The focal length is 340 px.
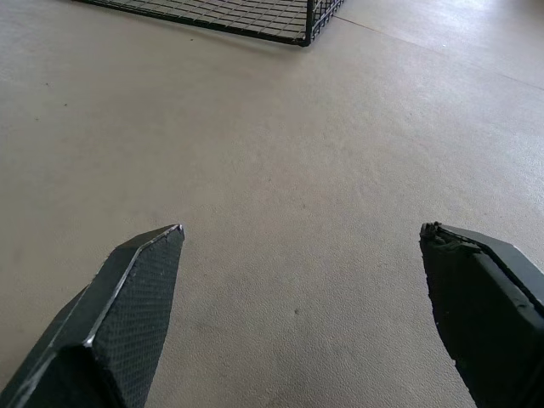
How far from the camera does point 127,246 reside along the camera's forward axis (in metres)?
0.076

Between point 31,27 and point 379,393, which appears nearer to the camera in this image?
point 379,393

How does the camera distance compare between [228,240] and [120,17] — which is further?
[120,17]

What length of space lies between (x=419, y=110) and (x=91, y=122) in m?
0.172

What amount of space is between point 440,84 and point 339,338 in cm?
17.4

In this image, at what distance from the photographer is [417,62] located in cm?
22.3

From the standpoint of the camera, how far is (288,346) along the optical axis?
0.335ft

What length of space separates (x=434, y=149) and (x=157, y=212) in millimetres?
132

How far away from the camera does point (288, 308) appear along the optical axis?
11.0 centimetres

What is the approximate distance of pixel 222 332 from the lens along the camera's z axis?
10.4cm

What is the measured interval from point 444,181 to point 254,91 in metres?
0.110

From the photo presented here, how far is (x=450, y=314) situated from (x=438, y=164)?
0.308 ft

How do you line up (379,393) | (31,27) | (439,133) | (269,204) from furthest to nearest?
(31,27)
(439,133)
(269,204)
(379,393)

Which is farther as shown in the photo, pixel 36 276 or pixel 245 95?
pixel 245 95

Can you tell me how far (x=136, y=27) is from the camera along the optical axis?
24.0cm

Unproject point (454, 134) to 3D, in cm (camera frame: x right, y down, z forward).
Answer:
(9.5, -3.5, 17.1)

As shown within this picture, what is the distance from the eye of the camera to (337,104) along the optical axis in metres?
0.184

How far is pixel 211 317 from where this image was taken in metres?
0.106

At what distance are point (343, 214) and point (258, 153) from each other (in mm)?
50

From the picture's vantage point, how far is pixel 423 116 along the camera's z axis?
18.1 centimetres

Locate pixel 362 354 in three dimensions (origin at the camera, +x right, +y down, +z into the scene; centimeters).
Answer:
(2.8, 4.6, 10.0)

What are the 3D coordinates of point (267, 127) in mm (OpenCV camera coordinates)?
(-1, -38, 171)

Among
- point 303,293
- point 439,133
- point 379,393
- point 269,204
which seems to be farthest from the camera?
point 439,133
